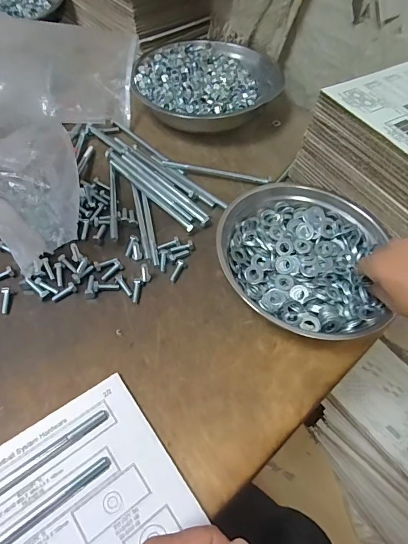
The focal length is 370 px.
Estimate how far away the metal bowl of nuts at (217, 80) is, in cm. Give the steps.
Edges: (131, 84), (284, 84)
Actual span ≈ 27.3 cm
Span in the image = 284 − 131 = 153 px
Distance = focal length × actual span / span in the image = 370 × 27.3 / 153 = 66.0 cm
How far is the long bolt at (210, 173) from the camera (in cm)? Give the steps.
Edges: (162, 163), (269, 183)
Actual span ≈ 16.8 cm
Span in the image = √((269 − 162)² + (183 − 163)²) = 109 px
Distance = focal length × actual span / span in the image = 370 × 16.8 / 109 = 57.0 cm
